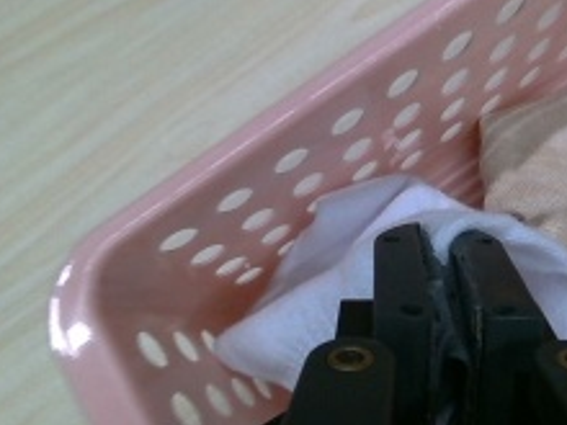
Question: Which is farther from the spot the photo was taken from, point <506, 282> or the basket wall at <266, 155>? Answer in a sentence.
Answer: Looking at point <506, 282> and the basket wall at <266, 155>, the one further back is the basket wall at <266, 155>.

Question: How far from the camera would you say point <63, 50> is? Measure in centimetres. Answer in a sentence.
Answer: Seen from the camera, point <63, 50> lies at a depth of 23.8 cm.

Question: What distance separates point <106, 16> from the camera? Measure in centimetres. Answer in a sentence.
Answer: The distance between the lens and point <106, 16> is 23.7 cm.

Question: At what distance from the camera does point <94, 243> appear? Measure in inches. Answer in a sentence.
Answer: From where the picture was taken, point <94, 243> is about 4.6 in away.

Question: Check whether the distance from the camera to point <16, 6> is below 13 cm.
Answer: no

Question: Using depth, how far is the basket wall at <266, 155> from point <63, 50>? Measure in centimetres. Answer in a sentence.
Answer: The distance of the basket wall at <266, 155> from point <63, 50> is about 15.0 cm.

